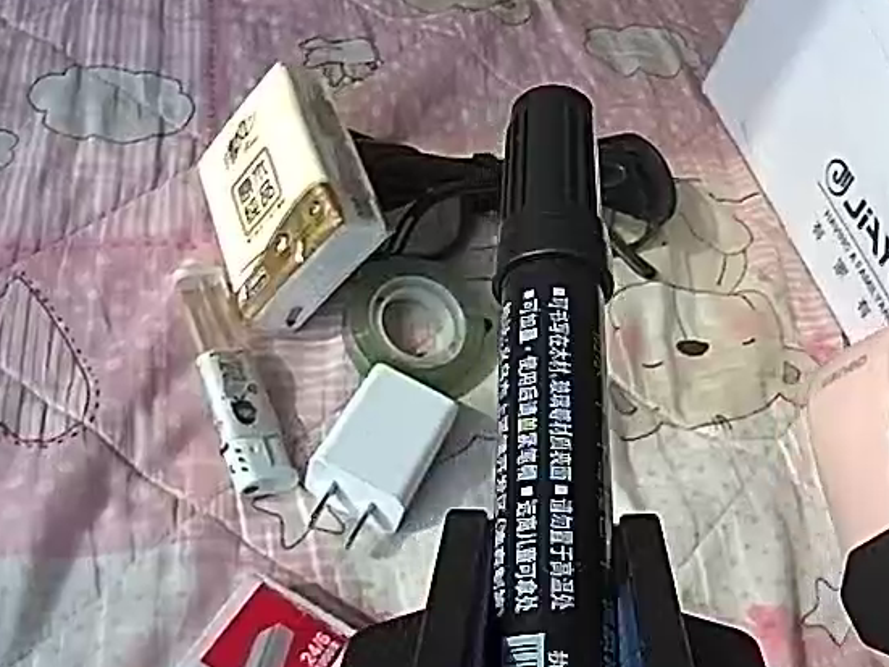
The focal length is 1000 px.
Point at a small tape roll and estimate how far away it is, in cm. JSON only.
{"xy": [413, 330], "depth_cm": 33.8}
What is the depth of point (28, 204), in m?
0.316
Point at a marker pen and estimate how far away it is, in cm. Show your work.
Position in the image: (546, 483)
Endpoints: (494, 608), (609, 608)
Span in the image = 609 - 494 = 115 px
Real span ~ 1.2 cm
Distance from the camera = focal length * real span / span in the image = 1000 * 1.2 / 115 = 10.4 cm
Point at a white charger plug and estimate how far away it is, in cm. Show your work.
Position in the image: (373, 459)
Endpoints: (345, 510), (417, 382)
Span in the image = sqrt((417 - 345)**2 + (510 - 382)**2) = 147 px
Real span ~ 4.5 cm
Distance from the camera = focal length * real span / span in the image = 1000 * 4.5 / 147 = 30.6 cm
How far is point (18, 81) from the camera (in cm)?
35.0
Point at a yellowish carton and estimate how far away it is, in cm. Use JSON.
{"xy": [292, 217], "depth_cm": 30.2}
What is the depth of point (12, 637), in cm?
22.6
